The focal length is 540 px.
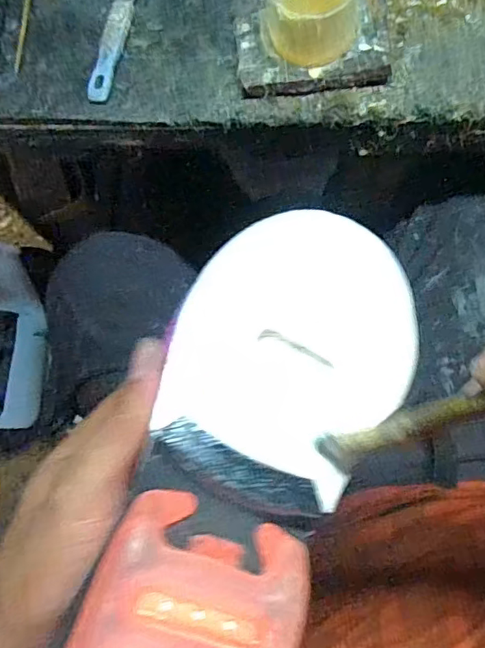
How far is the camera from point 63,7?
0.460 m

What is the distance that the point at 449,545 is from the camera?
30.8 cm

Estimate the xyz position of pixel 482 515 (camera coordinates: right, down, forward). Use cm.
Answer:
(15.1, 11.9, 32.9)

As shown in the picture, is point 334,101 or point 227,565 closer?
point 227,565

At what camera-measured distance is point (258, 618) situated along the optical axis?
184 millimetres

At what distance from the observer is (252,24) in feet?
1.386

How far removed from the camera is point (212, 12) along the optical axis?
44.3 cm

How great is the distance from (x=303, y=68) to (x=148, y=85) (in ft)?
0.415

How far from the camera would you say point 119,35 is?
1.441 ft

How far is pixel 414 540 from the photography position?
1.056 feet

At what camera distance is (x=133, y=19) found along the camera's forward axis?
0.445 meters

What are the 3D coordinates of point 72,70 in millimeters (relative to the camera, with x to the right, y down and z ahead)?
(-138, -208, 448)

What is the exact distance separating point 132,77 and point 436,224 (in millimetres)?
304

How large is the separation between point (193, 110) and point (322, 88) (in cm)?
10.4

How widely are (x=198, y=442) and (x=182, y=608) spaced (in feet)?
0.172

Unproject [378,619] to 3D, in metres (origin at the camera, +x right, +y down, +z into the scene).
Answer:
(0.073, 0.155, 0.285)

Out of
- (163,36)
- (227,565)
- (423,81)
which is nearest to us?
(227,565)

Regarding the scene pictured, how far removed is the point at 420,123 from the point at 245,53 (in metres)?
0.149

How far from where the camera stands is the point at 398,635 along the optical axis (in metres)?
0.274

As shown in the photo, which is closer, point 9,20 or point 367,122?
point 367,122

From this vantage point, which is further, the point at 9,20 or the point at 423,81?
the point at 9,20

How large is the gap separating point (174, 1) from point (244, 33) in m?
0.077

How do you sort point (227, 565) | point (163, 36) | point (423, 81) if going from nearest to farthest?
point (227, 565) → point (423, 81) → point (163, 36)
